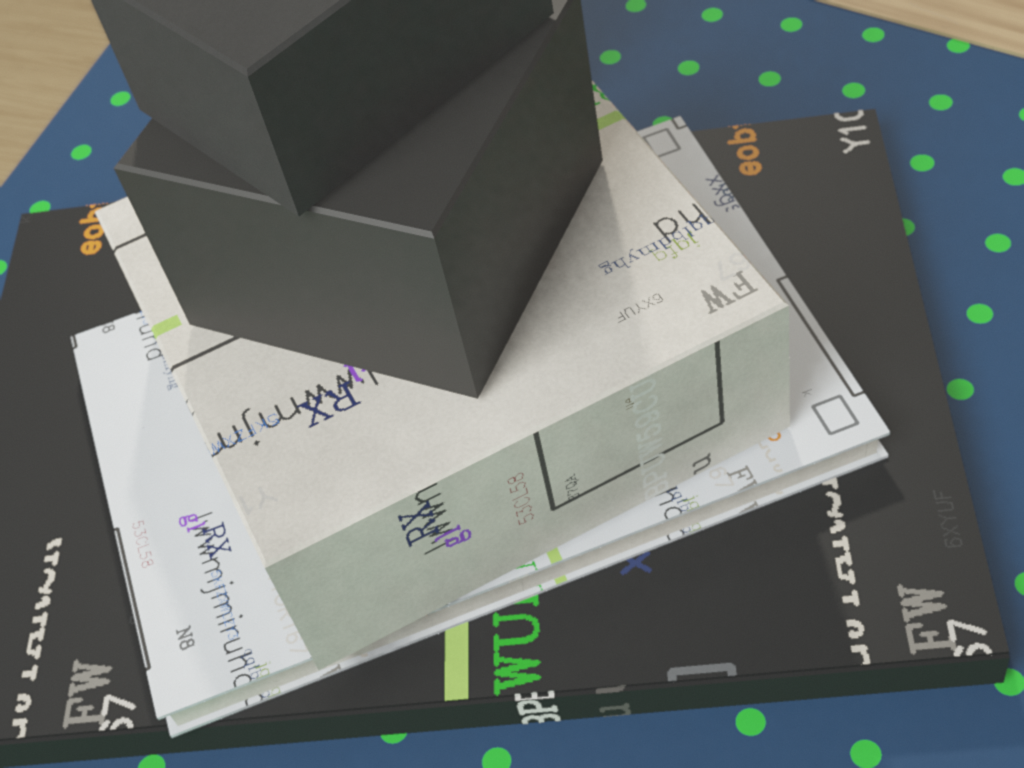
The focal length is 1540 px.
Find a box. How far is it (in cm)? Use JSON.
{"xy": [395, 228], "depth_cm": 27.8}
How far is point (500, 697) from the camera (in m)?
0.333
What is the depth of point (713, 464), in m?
0.347
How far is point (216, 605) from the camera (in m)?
0.345
